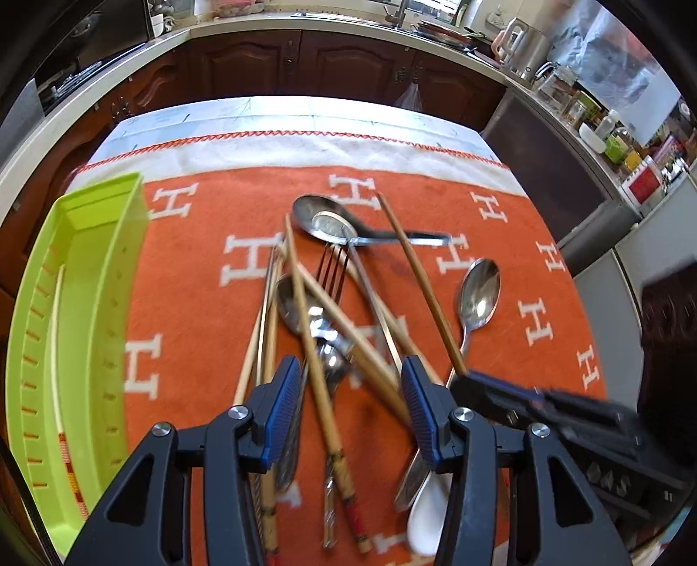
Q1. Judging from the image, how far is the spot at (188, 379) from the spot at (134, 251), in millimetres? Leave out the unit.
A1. 111

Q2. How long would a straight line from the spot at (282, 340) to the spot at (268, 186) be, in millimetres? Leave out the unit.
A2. 145

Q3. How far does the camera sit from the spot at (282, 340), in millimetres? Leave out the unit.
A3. 168

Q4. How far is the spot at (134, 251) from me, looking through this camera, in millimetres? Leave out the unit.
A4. 159

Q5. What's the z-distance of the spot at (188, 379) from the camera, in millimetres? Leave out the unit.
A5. 143

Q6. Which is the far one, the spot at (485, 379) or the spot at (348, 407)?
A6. spot at (348, 407)

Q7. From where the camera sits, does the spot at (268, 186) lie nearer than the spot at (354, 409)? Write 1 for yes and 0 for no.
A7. 0

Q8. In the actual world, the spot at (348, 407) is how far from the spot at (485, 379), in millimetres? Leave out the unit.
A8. 84

